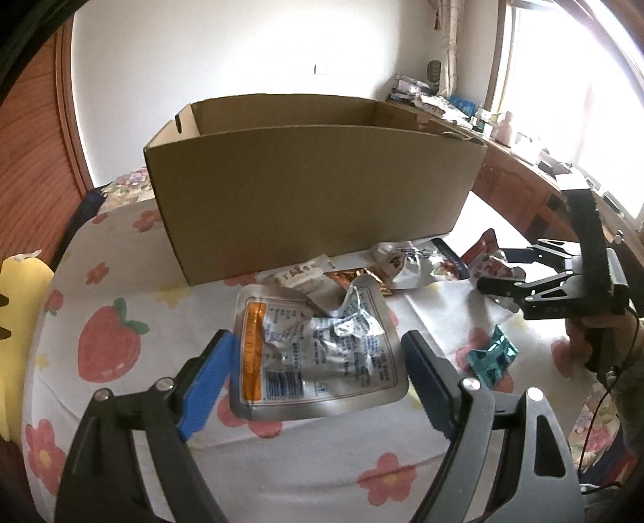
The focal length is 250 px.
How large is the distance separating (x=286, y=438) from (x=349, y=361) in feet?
0.240

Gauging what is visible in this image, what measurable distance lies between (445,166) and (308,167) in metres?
0.135

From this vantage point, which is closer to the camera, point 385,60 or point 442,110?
point 442,110

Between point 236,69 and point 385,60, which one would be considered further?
point 385,60

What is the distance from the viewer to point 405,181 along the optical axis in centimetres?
19.5

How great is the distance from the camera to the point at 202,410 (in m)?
0.071

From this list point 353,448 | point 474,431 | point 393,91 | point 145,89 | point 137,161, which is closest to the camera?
point 474,431

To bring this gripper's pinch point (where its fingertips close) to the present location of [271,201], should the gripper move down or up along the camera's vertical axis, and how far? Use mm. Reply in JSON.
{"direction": "up", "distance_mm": 81}

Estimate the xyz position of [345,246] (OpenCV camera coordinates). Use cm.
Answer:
(2.4, -2.0, 23.1)

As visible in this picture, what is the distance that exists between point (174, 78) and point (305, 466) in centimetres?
199.7

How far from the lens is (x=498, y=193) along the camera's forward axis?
110.8 centimetres

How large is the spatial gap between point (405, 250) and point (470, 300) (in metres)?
0.084

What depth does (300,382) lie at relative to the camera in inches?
3.64

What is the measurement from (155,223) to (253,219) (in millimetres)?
180

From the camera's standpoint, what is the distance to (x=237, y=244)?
18.2cm

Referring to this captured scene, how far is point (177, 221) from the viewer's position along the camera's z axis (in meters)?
0.148

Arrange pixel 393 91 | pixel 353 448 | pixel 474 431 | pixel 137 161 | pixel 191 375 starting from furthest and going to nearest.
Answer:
pixel 393 91 → pixel 137 161 → pixel 353 448 → pixel 191 375 → pixel 474 431

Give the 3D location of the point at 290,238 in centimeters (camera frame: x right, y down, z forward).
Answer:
(-2.4, -2.3, 19.8)

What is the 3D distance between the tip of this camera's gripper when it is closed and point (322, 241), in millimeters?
101

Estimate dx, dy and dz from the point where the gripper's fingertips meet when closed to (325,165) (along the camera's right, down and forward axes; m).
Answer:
(0.004, -0.104, 0.028)

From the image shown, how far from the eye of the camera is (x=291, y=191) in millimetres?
166

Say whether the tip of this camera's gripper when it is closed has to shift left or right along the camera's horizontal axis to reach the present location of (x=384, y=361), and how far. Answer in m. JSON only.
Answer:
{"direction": "right", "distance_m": 0.028}

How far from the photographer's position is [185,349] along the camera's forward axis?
15.4cm

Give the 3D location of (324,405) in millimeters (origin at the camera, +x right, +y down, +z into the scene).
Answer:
(2, 55, 88)

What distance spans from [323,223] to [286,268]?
0.173 feet

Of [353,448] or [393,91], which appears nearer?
[353,448]

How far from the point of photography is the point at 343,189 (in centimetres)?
18.0
